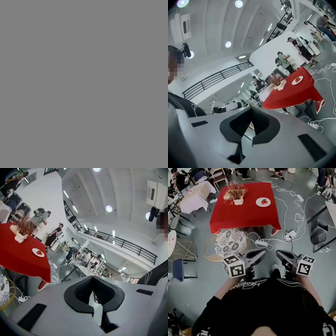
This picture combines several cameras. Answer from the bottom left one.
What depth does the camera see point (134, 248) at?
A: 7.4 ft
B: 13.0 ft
A
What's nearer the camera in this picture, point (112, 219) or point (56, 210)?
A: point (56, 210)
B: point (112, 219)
A
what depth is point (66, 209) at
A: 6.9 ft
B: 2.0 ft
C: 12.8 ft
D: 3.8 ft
C
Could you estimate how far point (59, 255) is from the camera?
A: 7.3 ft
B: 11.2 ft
B
